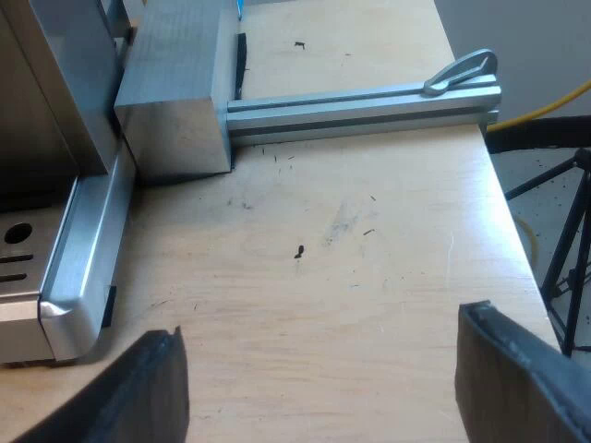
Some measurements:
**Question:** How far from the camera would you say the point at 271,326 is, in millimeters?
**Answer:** 387

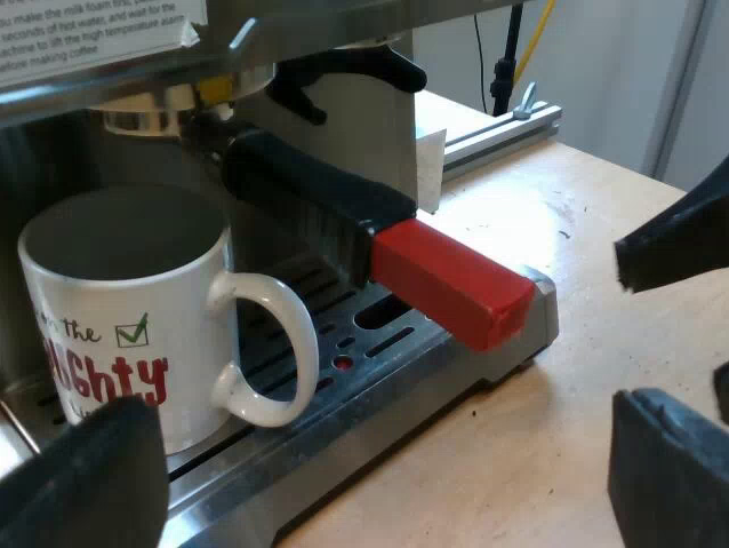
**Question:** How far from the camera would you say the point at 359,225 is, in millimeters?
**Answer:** 204

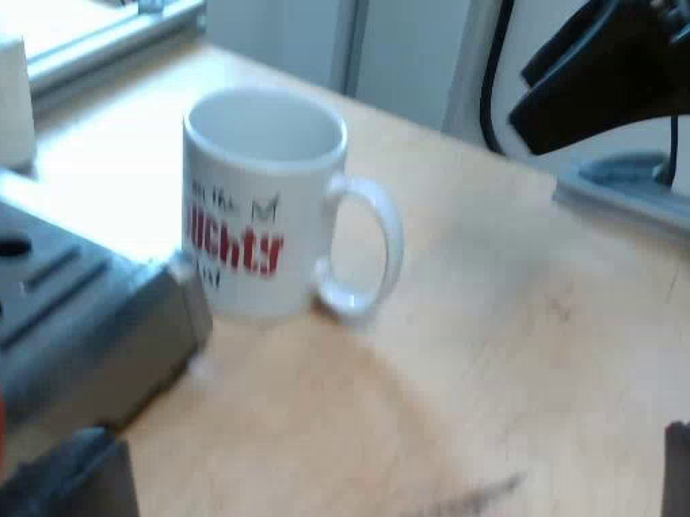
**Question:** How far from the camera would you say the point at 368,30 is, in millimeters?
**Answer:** 1458

